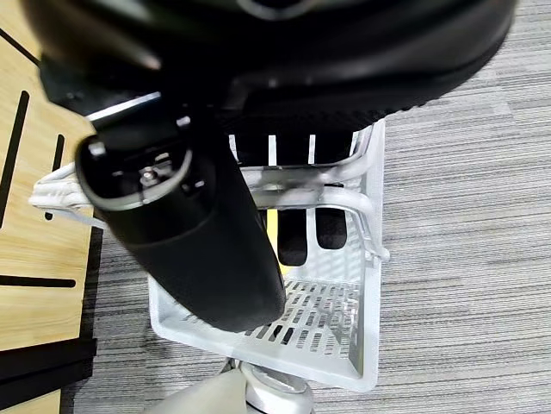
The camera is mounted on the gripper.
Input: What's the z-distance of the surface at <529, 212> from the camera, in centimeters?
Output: 60.3 centimeters
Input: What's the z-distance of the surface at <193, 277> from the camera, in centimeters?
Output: 7.2 centimeters
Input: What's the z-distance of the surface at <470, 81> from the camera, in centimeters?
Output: 72.1 centimeters
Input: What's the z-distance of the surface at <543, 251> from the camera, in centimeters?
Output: 57.5 centimeters
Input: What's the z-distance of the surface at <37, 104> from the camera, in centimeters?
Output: 54.5 centimeters
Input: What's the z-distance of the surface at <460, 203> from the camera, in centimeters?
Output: 62.9 centimeters
